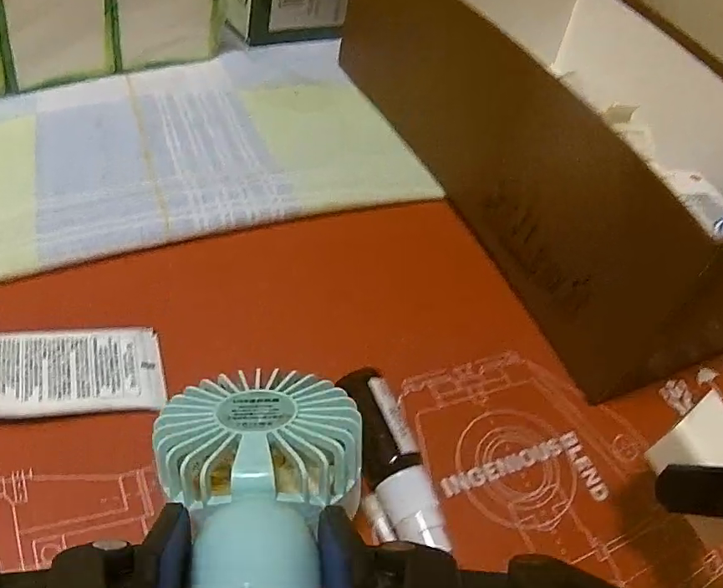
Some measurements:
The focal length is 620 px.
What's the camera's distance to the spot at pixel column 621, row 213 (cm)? 26.4
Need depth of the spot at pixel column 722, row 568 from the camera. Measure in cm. 25.2
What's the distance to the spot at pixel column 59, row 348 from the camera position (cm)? 25.1
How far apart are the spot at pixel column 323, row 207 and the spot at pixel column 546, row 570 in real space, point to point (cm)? 28.8
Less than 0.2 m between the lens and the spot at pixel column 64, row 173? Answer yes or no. No.
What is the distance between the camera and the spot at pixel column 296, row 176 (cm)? 37.4
